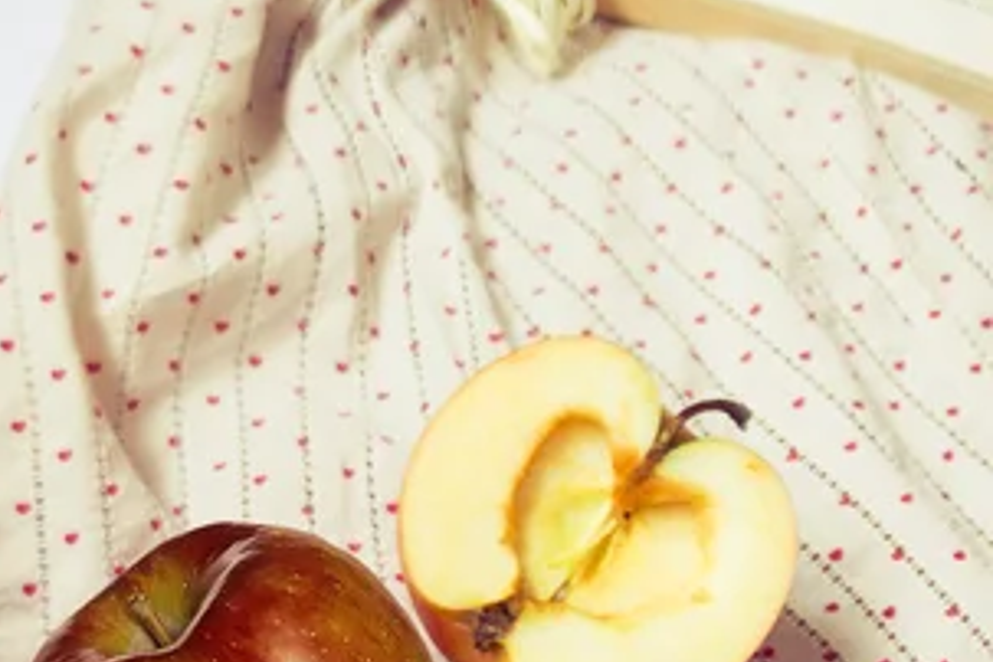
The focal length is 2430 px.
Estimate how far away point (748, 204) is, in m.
0.511
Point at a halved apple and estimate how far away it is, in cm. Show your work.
Location: (591, 539)
Opposite edges: (430, 424), (755, 650)
Size in the image = √((755 − 430)² + (650 − 424)²) = 396 px
Actual size ≈ 7.0 cm
Depth = focal length × actual size ÷ size in the image = 2430 × 7.0 ÷ 396 = 43.0 cm
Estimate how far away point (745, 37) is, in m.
0.546
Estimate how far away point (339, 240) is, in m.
0.496
